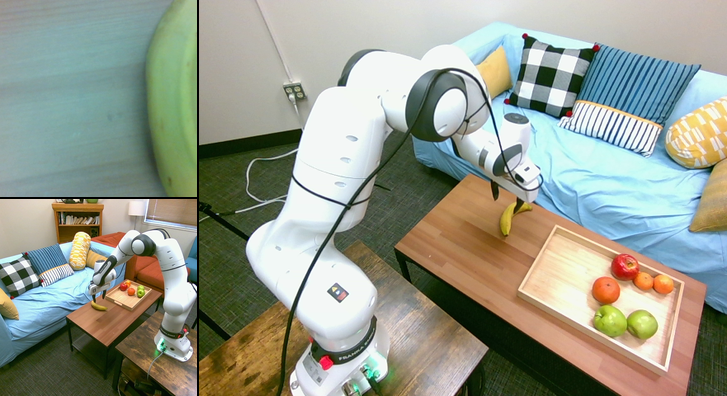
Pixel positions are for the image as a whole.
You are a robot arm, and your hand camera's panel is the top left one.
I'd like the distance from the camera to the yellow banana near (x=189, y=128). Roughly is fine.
I'd say 21cm.
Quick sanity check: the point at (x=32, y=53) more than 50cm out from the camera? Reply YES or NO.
NO
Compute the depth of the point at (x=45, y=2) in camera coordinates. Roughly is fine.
About 25cm.
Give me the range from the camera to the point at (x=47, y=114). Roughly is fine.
It's about 25cm away.
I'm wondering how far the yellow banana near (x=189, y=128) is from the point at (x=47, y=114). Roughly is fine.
About 9cm apart.
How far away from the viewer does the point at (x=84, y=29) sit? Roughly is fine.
Estimated at 25cm.
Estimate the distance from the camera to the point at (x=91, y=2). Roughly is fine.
Approximately 25cm.
